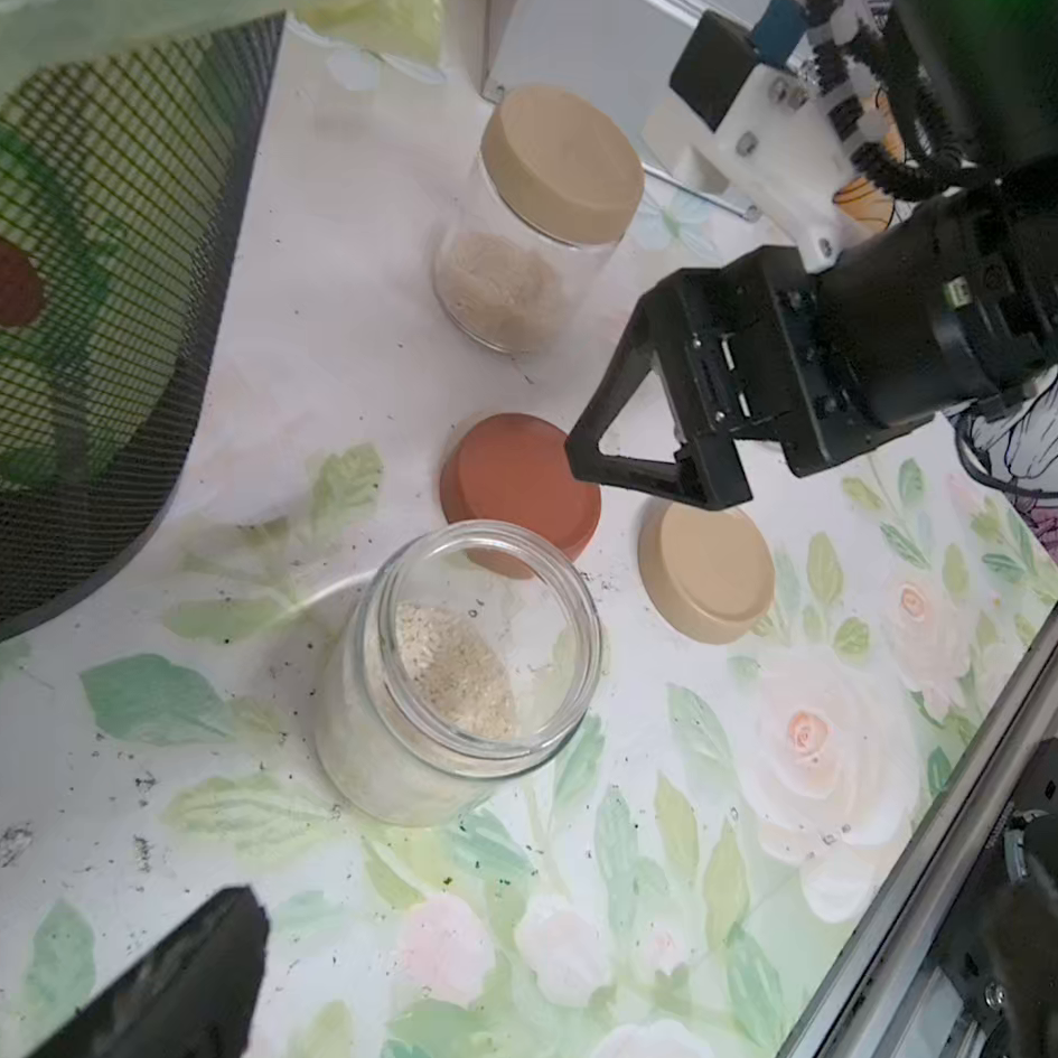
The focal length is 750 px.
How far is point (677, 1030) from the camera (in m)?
0.313
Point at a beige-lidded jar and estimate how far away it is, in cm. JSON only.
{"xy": [548, 207], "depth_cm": 36.5}
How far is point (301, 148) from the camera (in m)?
0.426
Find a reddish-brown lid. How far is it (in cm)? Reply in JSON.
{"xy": [503, 478], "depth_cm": 37.3}
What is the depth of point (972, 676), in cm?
51.7
